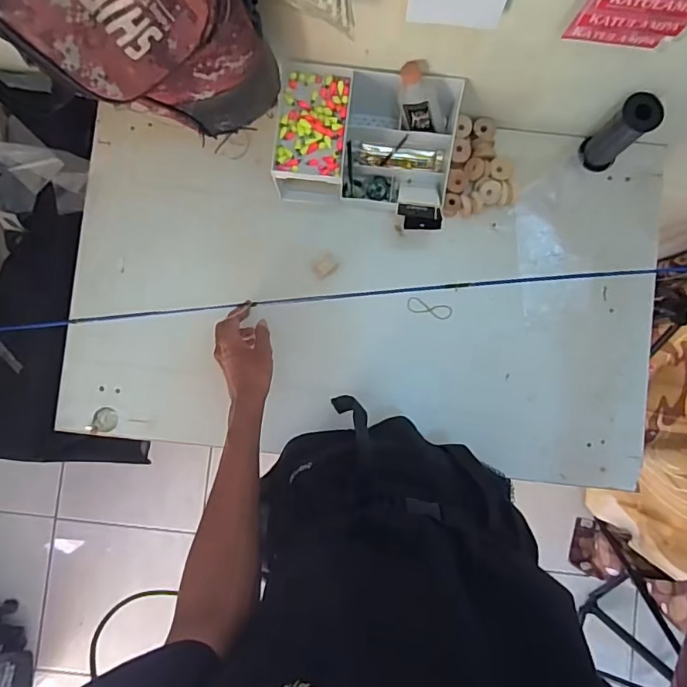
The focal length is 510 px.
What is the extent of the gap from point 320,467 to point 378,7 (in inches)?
19.19

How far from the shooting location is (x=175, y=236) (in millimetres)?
722

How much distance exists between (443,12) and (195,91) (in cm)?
26.4

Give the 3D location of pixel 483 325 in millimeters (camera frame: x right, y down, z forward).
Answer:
(198, -25, 723)

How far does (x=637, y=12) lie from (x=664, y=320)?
2.332ft

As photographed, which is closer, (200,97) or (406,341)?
(200,97)

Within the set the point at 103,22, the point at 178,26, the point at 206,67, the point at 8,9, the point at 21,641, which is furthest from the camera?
the point at 21,641

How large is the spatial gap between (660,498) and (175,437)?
1043 mm

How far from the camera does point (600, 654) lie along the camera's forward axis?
4.187 ft

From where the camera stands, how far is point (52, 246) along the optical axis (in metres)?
0.712

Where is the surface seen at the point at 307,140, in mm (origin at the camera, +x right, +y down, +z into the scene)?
(-46, -258, 652)

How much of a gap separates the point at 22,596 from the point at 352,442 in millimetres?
1318

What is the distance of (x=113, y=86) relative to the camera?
1.436ft

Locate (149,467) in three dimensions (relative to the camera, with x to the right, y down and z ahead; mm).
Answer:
(-557, 358, 1450)

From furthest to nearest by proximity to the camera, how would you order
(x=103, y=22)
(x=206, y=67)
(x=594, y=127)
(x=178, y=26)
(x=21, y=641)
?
1. (x=21, y=641)
2. (x=594, y=127)
3. (x=206, y=67)
4. (x=178, y=26)
5. (x=103, y=22)

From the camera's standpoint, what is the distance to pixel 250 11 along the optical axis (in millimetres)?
503

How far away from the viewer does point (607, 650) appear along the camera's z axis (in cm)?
126.9

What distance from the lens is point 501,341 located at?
0.720 meters

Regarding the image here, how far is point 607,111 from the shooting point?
2.194ft

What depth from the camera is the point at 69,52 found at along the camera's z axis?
38.8cm

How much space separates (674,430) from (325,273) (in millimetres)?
888

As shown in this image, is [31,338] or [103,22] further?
[31,338]
